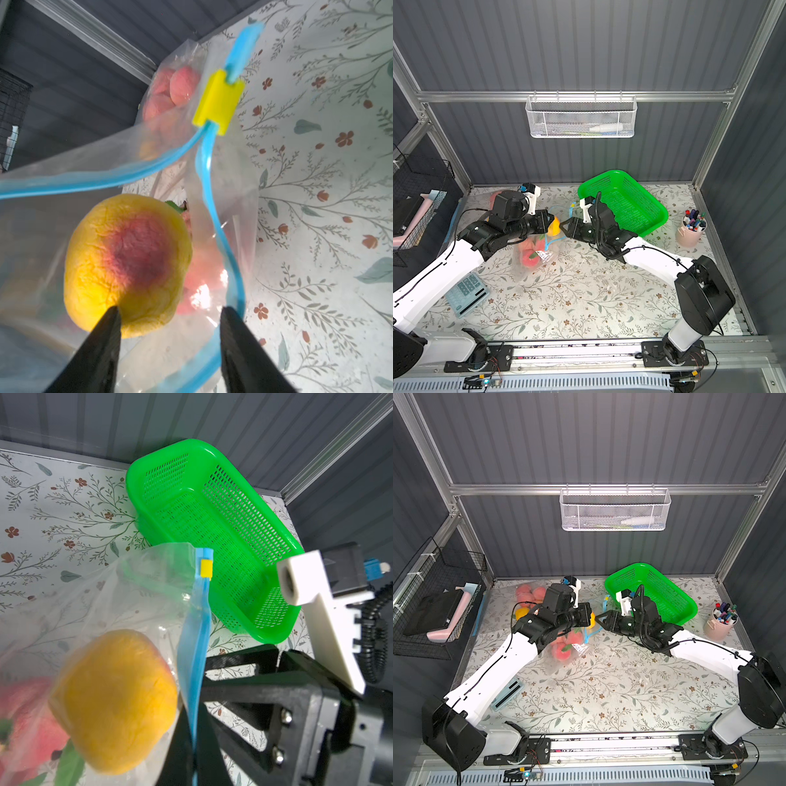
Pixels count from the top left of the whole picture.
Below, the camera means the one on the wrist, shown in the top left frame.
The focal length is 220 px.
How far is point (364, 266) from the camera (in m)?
0.197
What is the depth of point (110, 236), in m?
0.101
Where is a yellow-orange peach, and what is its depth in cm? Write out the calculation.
Pixel: (130, 262)
Edge pixels: (66, 253), (185, 277)
Apparent size = √((185 - 66)² + (277 - 253)²) = 121 px
Actual size ≈ 5.9 cm
Distance = focal length · actual size / apparent size = 220 · 5.9 / 121 = 10.7 cm
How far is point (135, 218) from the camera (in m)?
0.107
